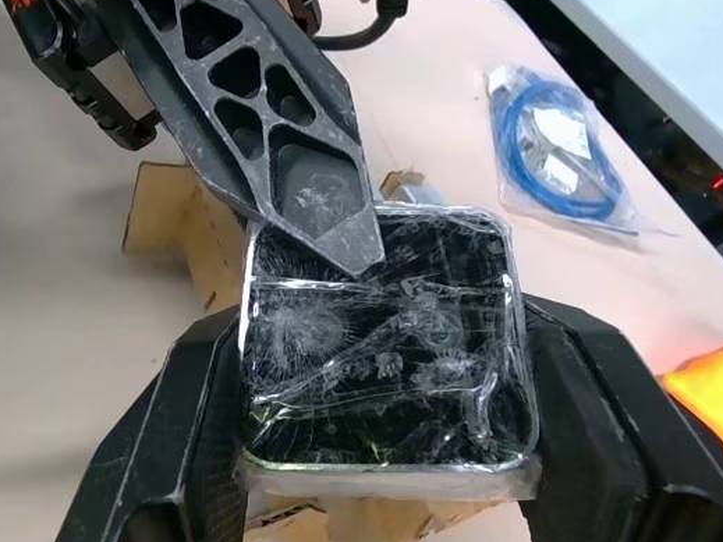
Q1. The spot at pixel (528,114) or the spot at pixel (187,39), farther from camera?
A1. the spot at pixel (528,114)

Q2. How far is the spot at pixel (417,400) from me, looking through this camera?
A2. about 7.3 centimetres

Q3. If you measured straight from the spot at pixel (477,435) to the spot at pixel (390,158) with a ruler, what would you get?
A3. about 33.3 centimetres

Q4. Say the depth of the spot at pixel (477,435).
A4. about 7.1 centimetres

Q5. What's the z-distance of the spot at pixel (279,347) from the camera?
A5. about 7.6 centimetres

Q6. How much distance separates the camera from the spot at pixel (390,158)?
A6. about 38.8 centimetres

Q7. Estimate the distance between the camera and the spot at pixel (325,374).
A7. about 7.5 centimetres

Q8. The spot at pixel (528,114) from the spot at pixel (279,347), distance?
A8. about 44.4 centimetres

